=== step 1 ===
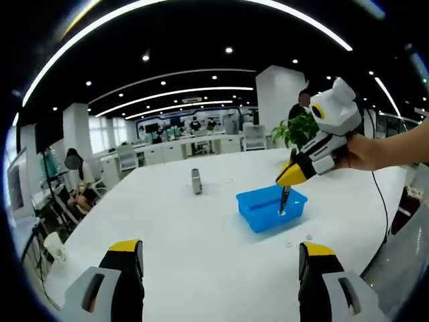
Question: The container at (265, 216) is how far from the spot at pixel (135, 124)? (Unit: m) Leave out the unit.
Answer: 6.528

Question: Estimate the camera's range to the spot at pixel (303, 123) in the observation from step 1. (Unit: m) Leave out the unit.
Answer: 0.625

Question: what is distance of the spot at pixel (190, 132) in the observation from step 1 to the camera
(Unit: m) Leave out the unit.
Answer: 5.082

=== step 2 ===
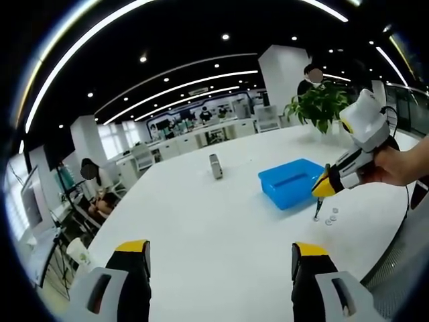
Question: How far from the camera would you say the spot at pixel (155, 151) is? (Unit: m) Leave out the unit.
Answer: 2.836

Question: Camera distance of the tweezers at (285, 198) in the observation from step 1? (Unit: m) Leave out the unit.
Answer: 0.232

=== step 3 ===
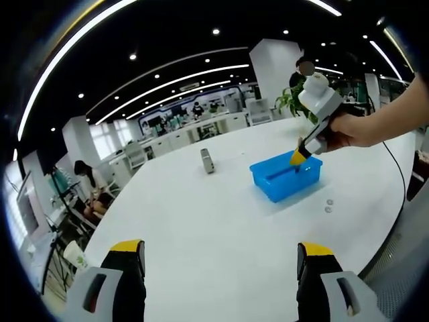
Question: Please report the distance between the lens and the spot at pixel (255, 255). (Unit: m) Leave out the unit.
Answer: 0.205

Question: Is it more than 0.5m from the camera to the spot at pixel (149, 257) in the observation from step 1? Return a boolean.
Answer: false

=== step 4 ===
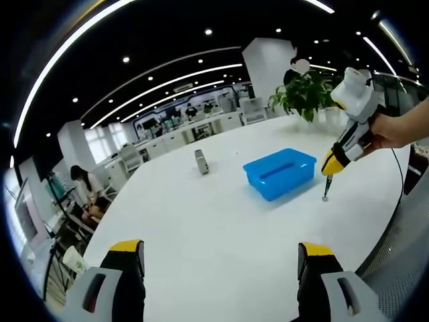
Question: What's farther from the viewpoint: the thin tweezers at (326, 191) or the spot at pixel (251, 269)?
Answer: thin tweezers at (326, 191)

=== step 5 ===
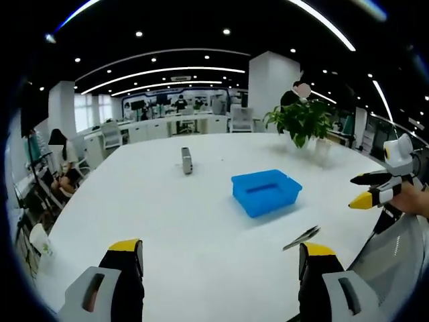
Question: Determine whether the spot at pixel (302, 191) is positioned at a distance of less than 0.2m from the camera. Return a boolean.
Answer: false

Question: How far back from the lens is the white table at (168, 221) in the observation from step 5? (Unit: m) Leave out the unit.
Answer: 0.299

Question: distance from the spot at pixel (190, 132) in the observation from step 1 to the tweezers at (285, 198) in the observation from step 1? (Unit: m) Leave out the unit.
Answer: 5.282

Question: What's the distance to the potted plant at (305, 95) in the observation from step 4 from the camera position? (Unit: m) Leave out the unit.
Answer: 0.492

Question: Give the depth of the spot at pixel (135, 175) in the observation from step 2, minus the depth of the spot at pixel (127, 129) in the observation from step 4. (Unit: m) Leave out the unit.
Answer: -2.143

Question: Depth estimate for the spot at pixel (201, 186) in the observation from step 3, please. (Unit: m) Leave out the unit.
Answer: 0.459

